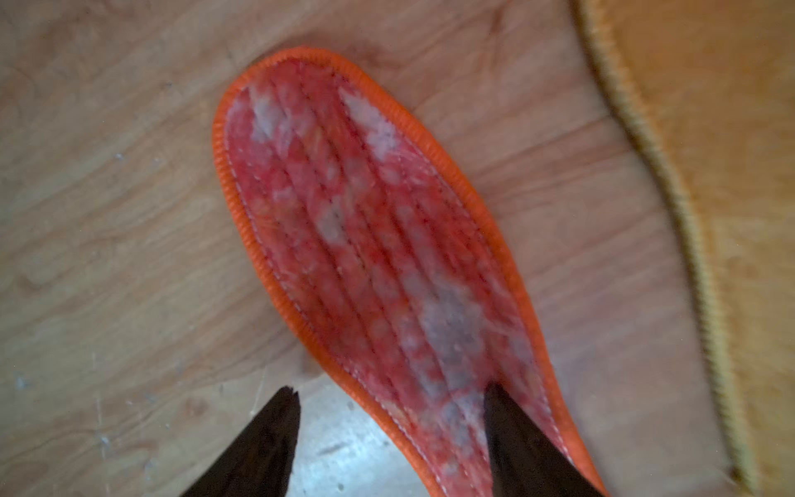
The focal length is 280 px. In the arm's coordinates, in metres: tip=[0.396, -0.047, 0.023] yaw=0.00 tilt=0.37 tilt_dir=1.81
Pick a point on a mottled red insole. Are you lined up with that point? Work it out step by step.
Mottled red insole: pixel (385, 268)
Where the gripper would land: (391, 396)
Gap right in the picture ≈ -0.002 m
Gap up in the picture ≈ 0.043 m
Picture right, in the arm's axes = (cos(yaw), sin(yaw)) = (cos(0.00), sin(0.00)) = (1.000, 0.000)
Picture up, in the arm's axes = (-sin(yaw), cos(yaw)) = (0.000, 1.000)
Move = gap right · picture right + gap up · picture up = -0.002 · (1.000, 0.000) + 0.043 · (0.000, 1.000) = (-0.002, 0.043) m
New position = tip + move = (0.396, -0.047) + (-0.002, 0.043) = (0.394, -0.004) m
Length of the move = √((-0.002)² + 0.043²) = 0.043 m
Lined up (within 0.02 m)? 0.043 ≥ 0.02, so no
